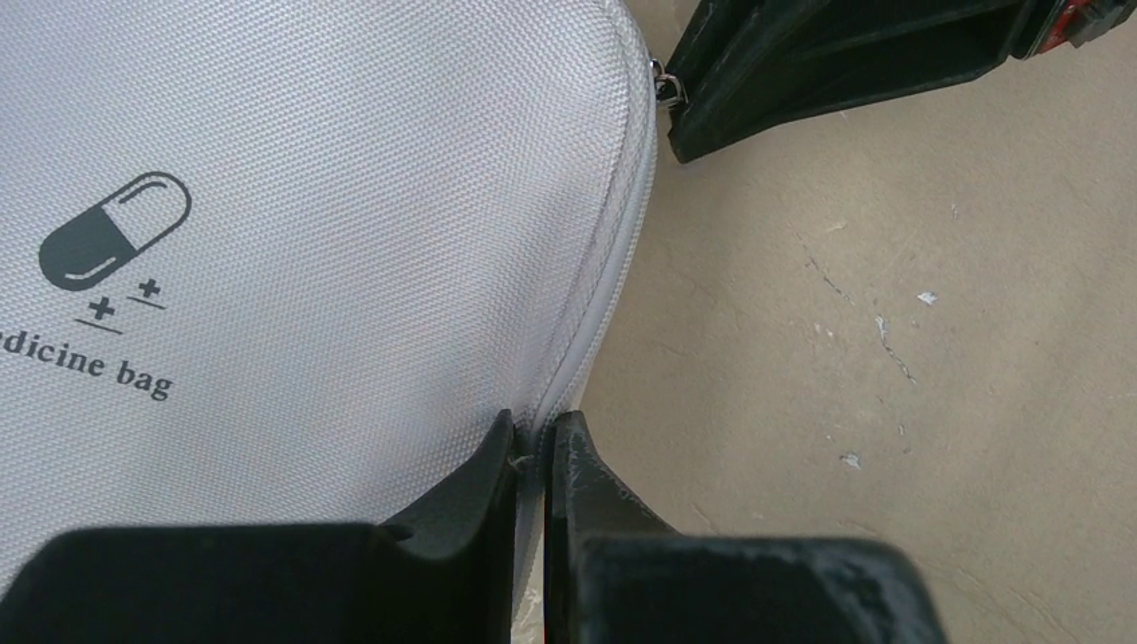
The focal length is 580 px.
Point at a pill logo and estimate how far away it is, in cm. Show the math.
Position in the image: (124, 224)
Opposite edges: (47, 277), (181, 183)
Size in the image = √((181 - 47)² + (277 - 183)²) = 164 px
Real size ≈ 4.1 cm
Depth = focal length · real size / size in the image = 580 · 4.1 / 164 = 14.5 cm
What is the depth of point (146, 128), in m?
0.146
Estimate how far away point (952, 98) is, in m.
0.232
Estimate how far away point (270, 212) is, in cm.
14.5
